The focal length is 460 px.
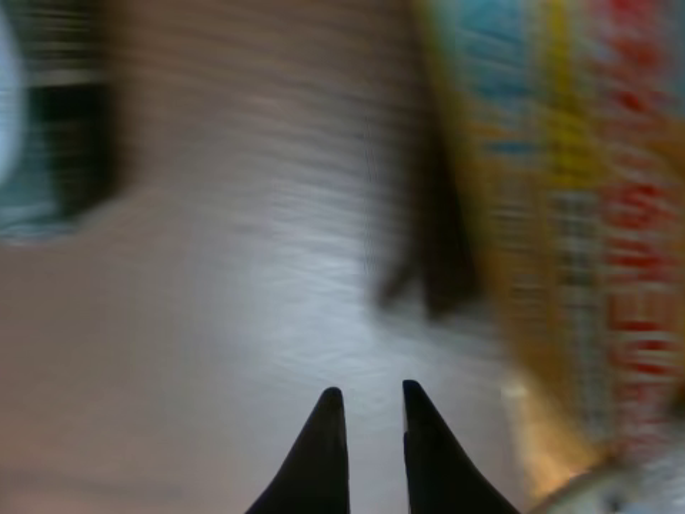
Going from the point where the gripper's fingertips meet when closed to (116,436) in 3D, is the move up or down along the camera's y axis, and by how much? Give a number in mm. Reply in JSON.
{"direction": "down", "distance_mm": 24}

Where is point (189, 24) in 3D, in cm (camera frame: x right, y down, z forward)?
(-3.2, -4.8, 9.6)

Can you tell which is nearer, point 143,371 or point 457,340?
point 457,340

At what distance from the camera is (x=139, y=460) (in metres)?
0.154

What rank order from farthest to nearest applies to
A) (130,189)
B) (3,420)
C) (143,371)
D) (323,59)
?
(3,420) → (143,371) → (130,189) → (323,59)

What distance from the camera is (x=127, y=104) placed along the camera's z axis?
0.347 feet

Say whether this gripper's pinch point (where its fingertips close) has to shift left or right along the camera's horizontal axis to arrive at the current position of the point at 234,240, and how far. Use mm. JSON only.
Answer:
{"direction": "left", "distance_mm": 30}

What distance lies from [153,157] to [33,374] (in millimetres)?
90

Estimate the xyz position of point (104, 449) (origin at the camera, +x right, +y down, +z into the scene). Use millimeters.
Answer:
(-79, 64, 156)

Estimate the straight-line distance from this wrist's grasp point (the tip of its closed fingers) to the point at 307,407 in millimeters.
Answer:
38

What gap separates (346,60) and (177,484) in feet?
0.465

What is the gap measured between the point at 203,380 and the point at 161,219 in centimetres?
4.8

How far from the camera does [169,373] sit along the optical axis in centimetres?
13.6

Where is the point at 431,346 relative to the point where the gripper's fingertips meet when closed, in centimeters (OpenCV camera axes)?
(1.8, -1.3, 1.8)

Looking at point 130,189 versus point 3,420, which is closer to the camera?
point 130,189

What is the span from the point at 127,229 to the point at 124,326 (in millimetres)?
30

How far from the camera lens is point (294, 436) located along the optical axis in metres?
0.135

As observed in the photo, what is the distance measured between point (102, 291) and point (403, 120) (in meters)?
0.094

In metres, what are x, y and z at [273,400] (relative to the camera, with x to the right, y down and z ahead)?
(-0.019, 0.040, 0.131)

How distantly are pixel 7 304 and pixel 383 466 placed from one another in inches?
4.70

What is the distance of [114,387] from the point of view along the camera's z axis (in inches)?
5.63

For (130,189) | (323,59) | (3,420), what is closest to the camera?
(323,59)

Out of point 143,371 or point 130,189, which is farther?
point 143,371

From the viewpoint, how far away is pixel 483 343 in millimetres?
110

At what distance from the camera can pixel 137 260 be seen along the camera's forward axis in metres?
0.122

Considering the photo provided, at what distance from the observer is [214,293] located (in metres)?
0.121

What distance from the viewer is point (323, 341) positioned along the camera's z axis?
0.392ft
